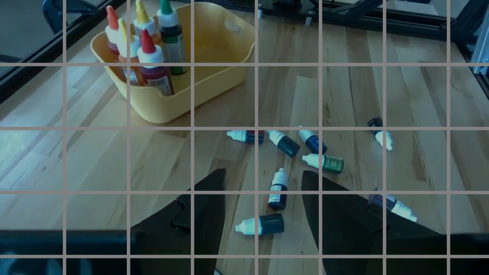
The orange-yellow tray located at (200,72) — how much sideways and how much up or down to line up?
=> left 89 millimetres and up 19 millimetres
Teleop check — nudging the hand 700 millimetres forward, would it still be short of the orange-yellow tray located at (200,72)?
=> no
